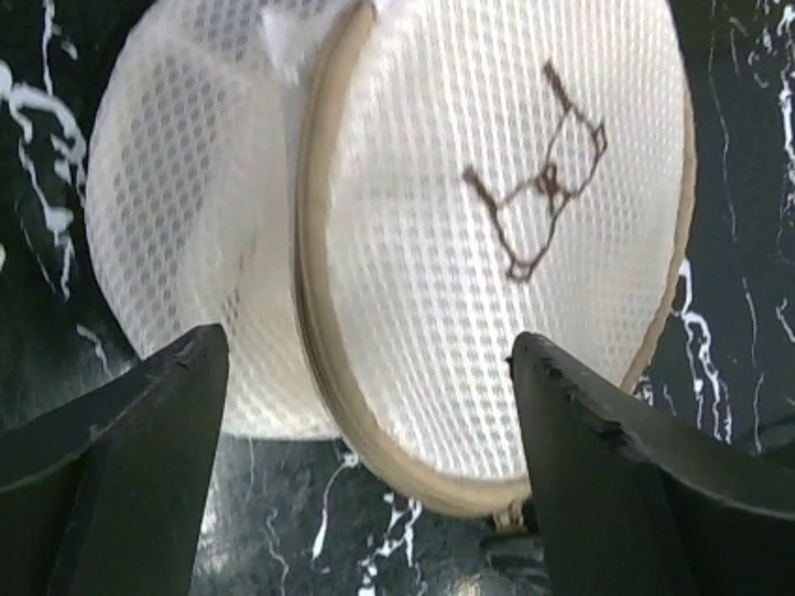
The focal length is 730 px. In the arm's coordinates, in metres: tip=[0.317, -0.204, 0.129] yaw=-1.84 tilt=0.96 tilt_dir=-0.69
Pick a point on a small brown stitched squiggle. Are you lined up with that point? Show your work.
Small brown stitched squiggle: pixel (522, 265)
Going straight down, the gripper lands at: (333, 336)
Offset right in the picture ~ 0.056 m
Offset up in the picture ~ 0.015 m
Picture right, in the arm's axes = (cos(yaw), sin(yaw)) = (cos(-1.84), sin(-1.84)) = (-0.266, -0.964)
Picture up, in the arm's axes = (-sin(yaw), cos(yaw)) = (0.964, -0.266)
Move = offset right * picture right + offset up * picture up = 0.056 * (-0.266, -0.964) + 0.015 * (0.964, -0.266) = (0.000, -0.058) m
New position = tip + move = (0.317, -0.204) + (0.000, -0.058) = (0.317, -0.262) m
Distance to move = sqrt(0.000**2 + (-0.058)**2) = 0.058 m
Lined up (within 0.02 m)? 0.058 >= 0.02, so no
